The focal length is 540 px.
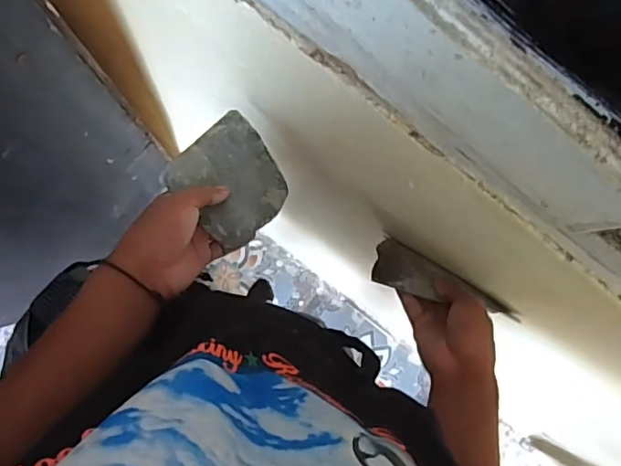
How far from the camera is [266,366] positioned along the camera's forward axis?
14.88 inches

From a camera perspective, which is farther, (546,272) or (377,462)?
(546,272)

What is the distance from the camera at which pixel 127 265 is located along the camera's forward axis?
15.63 inches

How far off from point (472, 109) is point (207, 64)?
308 mm

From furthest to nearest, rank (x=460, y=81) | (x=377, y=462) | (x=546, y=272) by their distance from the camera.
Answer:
(x=546, y=272), (x=377, y=462), (x=460, y=81)

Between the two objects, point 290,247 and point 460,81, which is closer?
point 460,81

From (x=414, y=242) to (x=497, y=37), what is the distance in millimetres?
369

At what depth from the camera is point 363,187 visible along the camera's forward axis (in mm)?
517

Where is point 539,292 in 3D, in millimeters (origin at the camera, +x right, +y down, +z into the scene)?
(191, 50, 447)

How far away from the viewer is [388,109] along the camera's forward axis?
1.132 feet

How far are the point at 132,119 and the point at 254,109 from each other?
0.338 m

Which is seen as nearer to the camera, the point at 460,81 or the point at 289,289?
the point at 460,81

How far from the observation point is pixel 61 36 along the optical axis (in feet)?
1.585

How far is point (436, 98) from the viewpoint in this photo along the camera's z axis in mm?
280

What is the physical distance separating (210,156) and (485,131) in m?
0.282

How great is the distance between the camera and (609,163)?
0.771 ft

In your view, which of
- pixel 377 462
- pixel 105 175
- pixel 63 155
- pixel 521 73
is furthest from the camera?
pixel 105 175

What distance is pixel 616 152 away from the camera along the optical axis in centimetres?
23.2

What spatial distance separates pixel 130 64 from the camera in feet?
2.682

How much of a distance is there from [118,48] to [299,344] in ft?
1.915

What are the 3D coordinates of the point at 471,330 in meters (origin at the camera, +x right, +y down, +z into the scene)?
(0.148, 0.089, 0.490)

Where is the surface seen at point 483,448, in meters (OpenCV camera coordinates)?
(0.144, 0.180, 0.447)

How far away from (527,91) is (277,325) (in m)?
0.259
